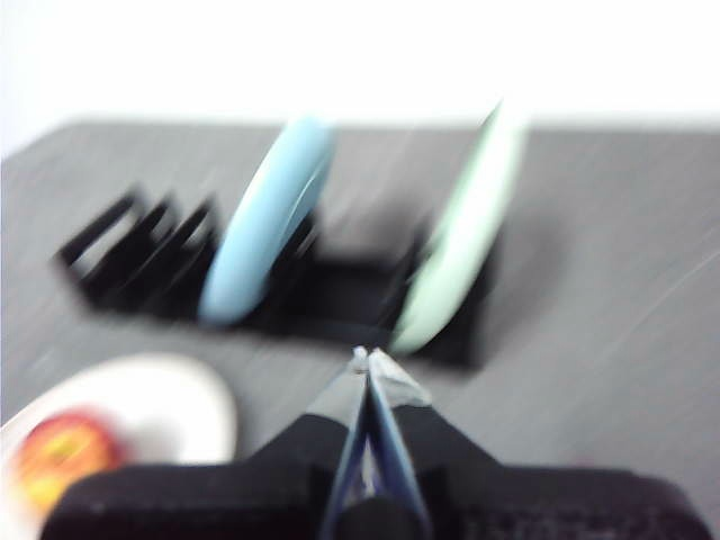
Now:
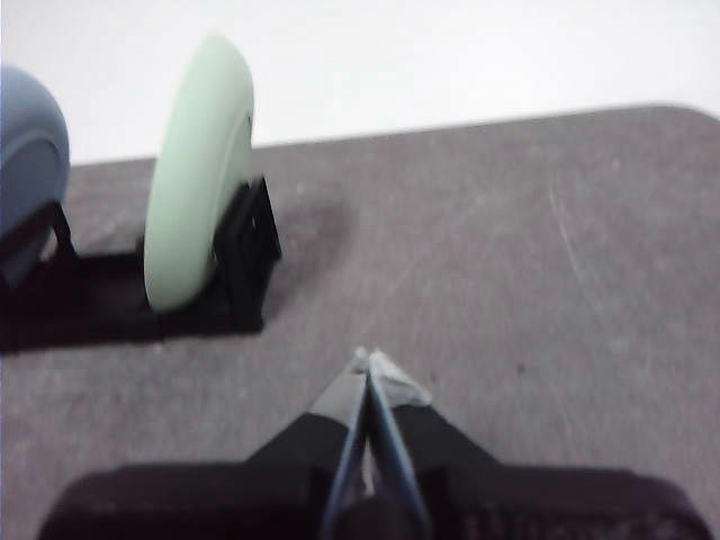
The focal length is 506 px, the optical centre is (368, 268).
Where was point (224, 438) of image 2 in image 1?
hidden
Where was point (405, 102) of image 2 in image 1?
[637, 94]
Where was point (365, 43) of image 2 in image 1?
[607, 28]
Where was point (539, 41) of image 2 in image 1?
out of view
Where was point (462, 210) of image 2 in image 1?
[691, 262]
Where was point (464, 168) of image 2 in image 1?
[697, 197]
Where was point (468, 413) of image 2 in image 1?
hidden
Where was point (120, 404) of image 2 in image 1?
hidden
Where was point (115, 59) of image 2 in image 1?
[347, 27]
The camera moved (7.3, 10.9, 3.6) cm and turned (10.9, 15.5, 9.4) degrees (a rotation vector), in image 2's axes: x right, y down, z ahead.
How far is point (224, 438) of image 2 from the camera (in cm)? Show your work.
Match in image 1: hidden, so can't triangulate
Depth ≈ 28.3 cm
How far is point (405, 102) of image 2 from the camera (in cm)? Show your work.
Match in image 1: (637, 94)
Lens distortion: small
Without the rotation = (637, 94) rotated by (-10.9, -15.5, -9.4) degrees = (453, 181)
Shift in y = 181 − 102 = 79 px
Pixels from centre = 181 − 268 = -87 px
Depth = (focal length × move down − pixels from centre × move ahead) / shift = (506 × 10.9 − (-87) × 3.6) / 79 = (5515.4 − (-313.2)) / 79 = 5828.6 / 79 = 73.8 cm
